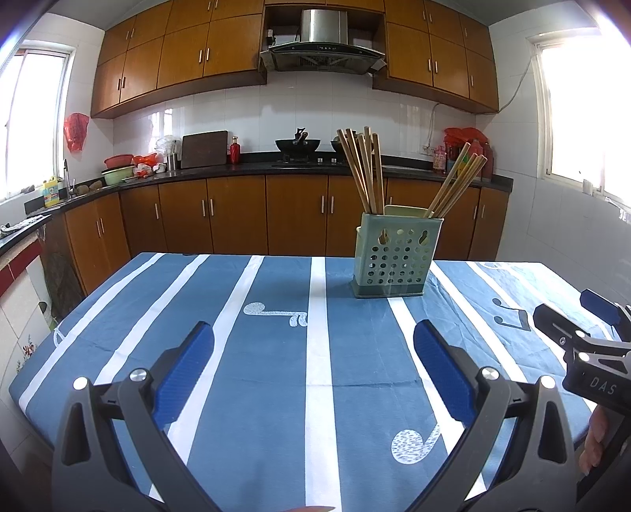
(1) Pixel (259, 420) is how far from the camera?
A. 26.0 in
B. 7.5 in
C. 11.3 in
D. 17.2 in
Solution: B.
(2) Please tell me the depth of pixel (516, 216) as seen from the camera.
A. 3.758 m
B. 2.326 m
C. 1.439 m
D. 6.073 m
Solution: C.
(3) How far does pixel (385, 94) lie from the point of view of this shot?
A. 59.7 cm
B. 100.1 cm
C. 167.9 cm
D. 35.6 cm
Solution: C.
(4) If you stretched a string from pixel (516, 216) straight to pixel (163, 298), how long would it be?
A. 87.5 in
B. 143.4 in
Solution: A.
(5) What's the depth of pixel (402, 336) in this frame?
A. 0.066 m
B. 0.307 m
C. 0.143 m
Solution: B.
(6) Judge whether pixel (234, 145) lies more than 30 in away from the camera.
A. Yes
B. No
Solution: A.
